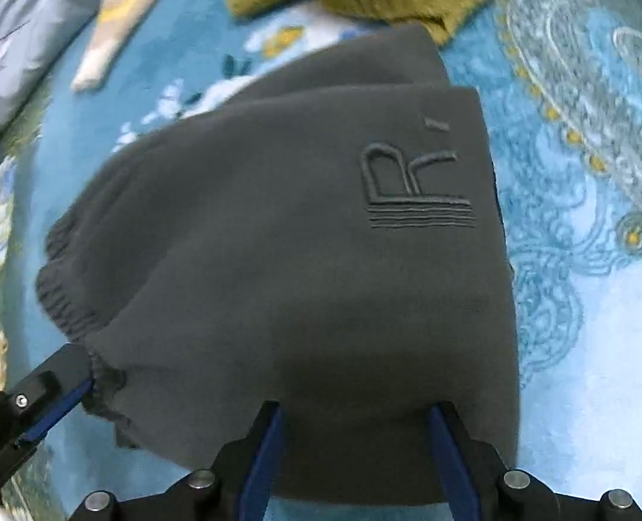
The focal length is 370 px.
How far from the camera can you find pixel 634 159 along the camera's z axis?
0.144 meters

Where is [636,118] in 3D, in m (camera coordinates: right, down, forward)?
(0.182, -0.096, 0.144)

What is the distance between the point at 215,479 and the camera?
7.2 centimetres

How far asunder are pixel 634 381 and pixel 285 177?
0.204 metres

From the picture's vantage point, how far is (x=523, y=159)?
170 millimetres

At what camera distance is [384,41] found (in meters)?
0.171

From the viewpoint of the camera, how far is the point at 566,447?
13.9 centimetres

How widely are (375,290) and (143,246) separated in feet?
0.409

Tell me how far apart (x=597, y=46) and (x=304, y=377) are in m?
0.268

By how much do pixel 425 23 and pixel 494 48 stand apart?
0.044 meters

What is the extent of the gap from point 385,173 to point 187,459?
168 millimetres

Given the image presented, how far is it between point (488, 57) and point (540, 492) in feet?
0.725

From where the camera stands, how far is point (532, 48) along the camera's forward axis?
170 mm

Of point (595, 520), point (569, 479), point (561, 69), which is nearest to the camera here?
point (595, 520)

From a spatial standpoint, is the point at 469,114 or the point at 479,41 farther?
the point at 479,41

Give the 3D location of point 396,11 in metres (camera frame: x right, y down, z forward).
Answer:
(0.041, -0.155, 0.181)

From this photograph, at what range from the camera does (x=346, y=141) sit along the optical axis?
0.155 metres

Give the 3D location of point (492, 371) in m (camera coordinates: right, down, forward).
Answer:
(0.070, 0.044, 0.132)

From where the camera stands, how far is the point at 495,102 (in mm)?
178

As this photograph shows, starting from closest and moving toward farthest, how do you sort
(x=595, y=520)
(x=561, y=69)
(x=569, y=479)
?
(x=595, y=520), (x=569, y=479), (x=561, y=69)

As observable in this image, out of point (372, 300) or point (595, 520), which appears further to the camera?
point (372, 300)

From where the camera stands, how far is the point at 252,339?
15.3cm

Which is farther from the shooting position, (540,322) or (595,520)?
(540,322)
